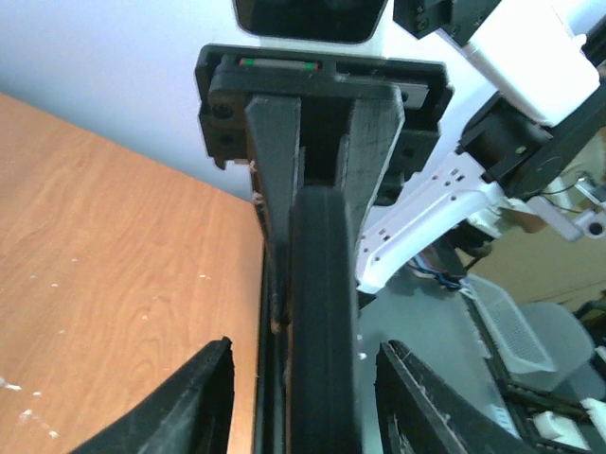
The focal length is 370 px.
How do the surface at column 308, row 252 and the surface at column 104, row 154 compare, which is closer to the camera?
The surface at column 308, row 252.
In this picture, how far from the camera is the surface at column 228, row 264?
0.583 m.
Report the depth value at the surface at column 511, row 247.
2.581 m.
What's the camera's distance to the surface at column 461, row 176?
0.407 m.
